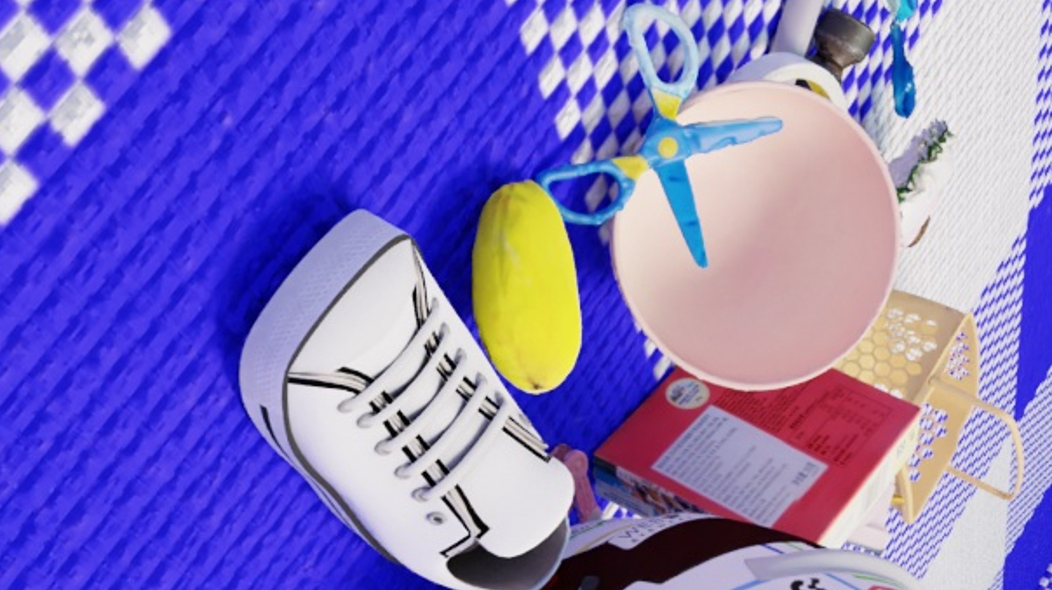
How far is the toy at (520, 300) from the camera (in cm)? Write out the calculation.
Edges: (512, 183), (536, 394)
Actual size across the line of sight: about 9.3 cm
Apparent size = sqrt((536 - 512)^2 + (394 - 183)^2) = 212 px
Focal length: about 1600 px
Depth = focal length * actual size / apparent size = 1600 * 9.3 / 212 = 70.2 cm
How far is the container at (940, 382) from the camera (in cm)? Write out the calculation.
Edges: (900, 291), (982, 490)
Actual size across the line of sight: about 16.5 cm
Apparent size = sqrt((982 - 900)^2 + (490 - 291)^2) = 215 px
Depth = focal length * actual size / apparent size = 1600 * 16.5 / 215 = 122.8 cm
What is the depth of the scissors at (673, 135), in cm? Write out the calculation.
Edges: (675, 13), (566, 222)
Actual size across the line of sight: about 10.9 cm
Apparent size = sqrt((675 - 566)^2 + (222 - 13)^2) = 236 px
Depth = focal length * actual size / apparent size = 1600 * 10.9 / 236 = 73.9 cm
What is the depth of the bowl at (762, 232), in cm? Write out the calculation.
Edges: (754, 81), (754, 391)
Actual size across the line of sight: about 15.7 cm
Apparent size = 391 - 81 = 310 px
Depth = focal length * actual size / apparent size = 1600 * 15.7 / 310 = 81.0 cm
